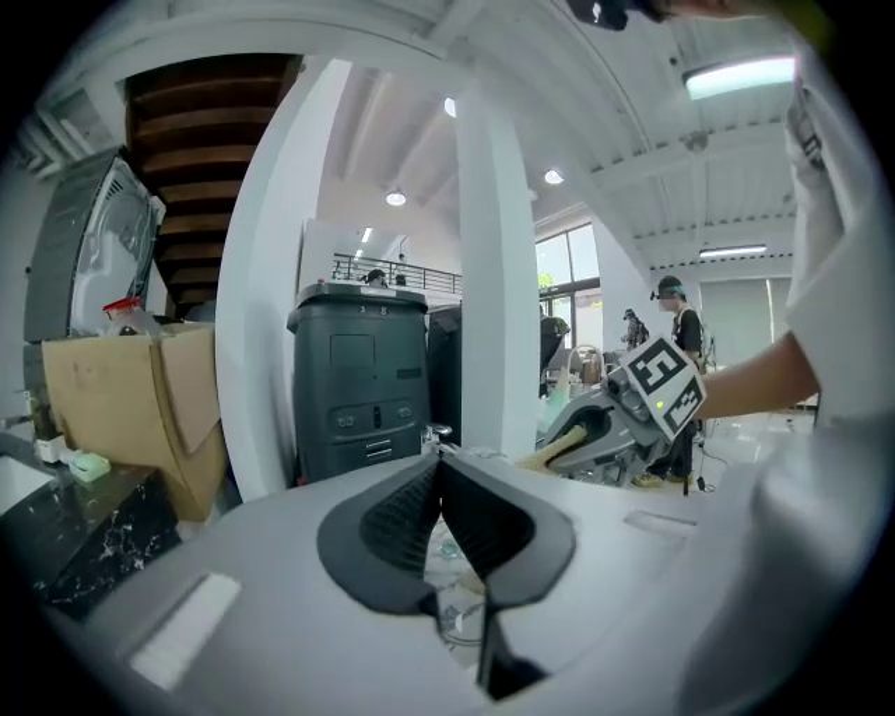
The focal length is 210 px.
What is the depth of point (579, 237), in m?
4.939
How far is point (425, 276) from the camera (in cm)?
621.9
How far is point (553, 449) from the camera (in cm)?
21.4
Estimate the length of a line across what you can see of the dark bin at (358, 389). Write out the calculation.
Real span ≈ 51.3 cm
Opposite edges: (294, 383), (425, 379)
Span in the image = sqrt((425 - 294)^2 + (383 - 379)^2) = 131 px
